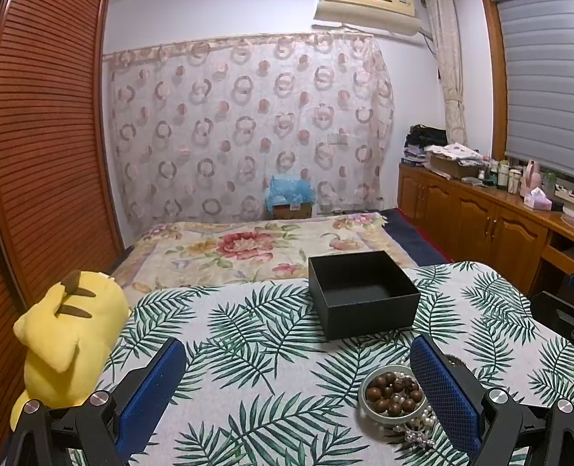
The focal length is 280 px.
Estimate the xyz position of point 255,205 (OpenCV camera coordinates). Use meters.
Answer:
(-0.250, -0.223, 2.243)

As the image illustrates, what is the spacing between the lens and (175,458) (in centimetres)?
18.1

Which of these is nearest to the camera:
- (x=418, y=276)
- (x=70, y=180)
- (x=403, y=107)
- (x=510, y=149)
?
(x=418, y=276)

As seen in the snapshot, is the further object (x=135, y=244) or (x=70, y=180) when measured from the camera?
(x=135, y=244)

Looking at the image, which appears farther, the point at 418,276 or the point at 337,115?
the point at 337,115

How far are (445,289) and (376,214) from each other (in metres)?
1.248

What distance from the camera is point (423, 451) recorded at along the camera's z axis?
6.82 inches

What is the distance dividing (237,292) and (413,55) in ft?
8.346

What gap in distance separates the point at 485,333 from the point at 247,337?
1.110 ft

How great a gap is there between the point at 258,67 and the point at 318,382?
7.124 ft

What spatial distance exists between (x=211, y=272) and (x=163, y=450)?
891mm

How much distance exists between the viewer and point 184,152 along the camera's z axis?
6.590 feet

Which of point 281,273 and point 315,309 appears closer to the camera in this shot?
point 315,309

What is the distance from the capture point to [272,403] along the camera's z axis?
0.248 meters

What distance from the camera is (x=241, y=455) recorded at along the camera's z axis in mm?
190

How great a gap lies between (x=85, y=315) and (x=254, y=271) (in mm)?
654

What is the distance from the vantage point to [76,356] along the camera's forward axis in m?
0.408

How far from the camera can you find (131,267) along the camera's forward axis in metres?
1.025

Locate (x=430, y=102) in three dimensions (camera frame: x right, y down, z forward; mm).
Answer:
(1268, -1212, 2082)

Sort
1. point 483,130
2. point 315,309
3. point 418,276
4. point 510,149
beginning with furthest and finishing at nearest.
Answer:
point 483,130
point 510,149
point 418,276
point 315,309

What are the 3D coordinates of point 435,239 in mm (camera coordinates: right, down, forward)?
(1084, 29, 1842)

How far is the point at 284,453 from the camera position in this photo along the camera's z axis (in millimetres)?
192

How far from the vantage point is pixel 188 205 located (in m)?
2.154
